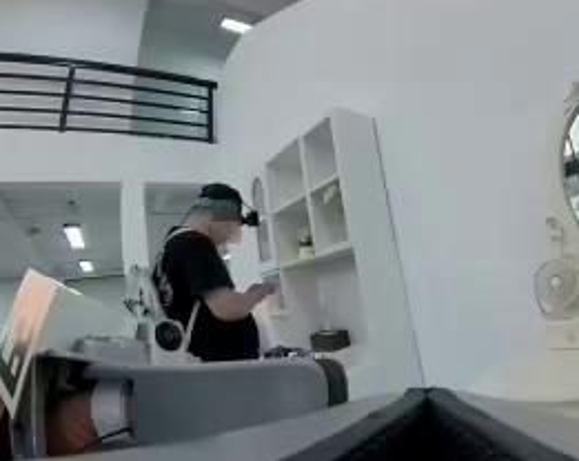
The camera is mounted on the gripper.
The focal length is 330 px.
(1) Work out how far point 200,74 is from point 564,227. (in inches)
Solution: 169.8 inches
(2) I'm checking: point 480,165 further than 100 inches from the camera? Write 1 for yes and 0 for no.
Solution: 0
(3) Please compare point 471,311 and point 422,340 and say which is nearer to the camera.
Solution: Point 471,311
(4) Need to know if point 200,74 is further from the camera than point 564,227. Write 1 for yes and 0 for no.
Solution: 1
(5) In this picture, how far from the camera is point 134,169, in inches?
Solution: 129.6 inches
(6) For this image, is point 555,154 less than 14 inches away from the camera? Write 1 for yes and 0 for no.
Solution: 0
